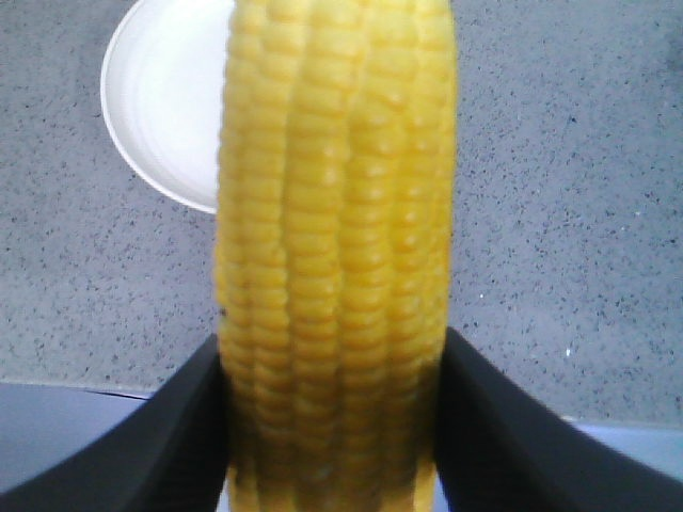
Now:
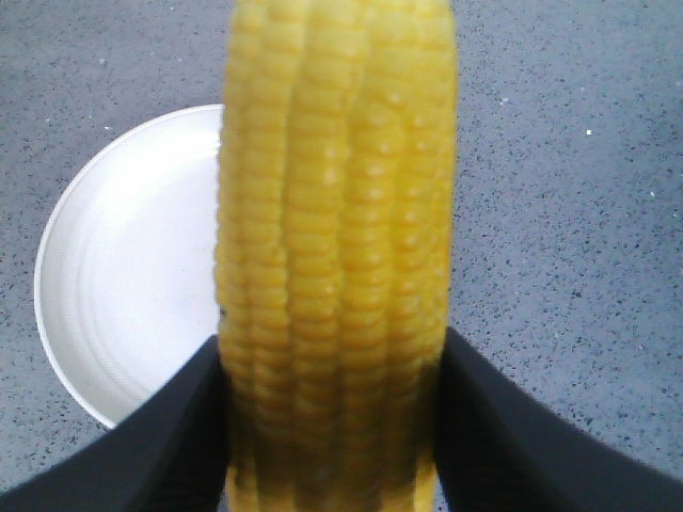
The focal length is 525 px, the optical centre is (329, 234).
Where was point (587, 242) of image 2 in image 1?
[582, 79]
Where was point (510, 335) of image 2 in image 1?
[513, 150]
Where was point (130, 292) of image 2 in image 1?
[180, 109]
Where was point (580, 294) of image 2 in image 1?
[575, 120]
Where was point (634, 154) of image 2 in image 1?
[625, 11]
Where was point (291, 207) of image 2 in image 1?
moved
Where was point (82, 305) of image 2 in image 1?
[139, 116]
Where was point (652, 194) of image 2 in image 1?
[640, 43]
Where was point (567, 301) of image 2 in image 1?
[563, 125]
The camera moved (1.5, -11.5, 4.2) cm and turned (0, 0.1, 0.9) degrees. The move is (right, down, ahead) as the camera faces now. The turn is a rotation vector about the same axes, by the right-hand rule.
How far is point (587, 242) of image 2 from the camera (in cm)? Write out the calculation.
Same point in image 1: (582, 79)
Lens distortion: small
Without the rotation = (582, 79) rotated by (0, -0.1, -0.9) degrees = (578, 75)
Shift in y = 75 - 242 = -167 px
Pixels from centre = 75 - 234 = -159 px
Depth = (focal length * move down - pixels from centre * move ahead) / shift = (525 * (-11.5) - (-159) * 4.2) / (-167) = (-6037.5 - (-667.8)) / (-167) = -5369.7 / (-167) = 32.2 cm
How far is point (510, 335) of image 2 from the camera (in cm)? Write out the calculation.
Same point in image 1: (513, 150)
Lens distortion: small
Without the rotation = (513, 150) rotated by (0, -0.1, -0.9) degrees = (511, 147)
Shift in y = 147 - 335 = -188 px
Pixels from centre = 147 - 234 = -87 px
Depth = (focal length * move down - pixels from centre * move ahead) / shift = (525 * (-11.5) - (-87) * 4.2) / (-188) = (-6037.5 - (-365.4)) / (-188) = -5672.1 / (-188) = 30.2 cm
